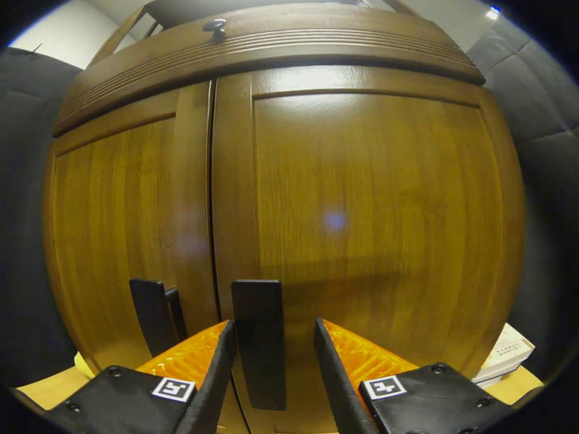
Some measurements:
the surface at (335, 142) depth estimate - 0.152 m
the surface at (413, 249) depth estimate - 0.146 m
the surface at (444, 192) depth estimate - 0.143 m
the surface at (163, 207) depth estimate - 0.162 m
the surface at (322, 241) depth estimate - 0.153 m
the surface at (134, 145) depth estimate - 0.165 m
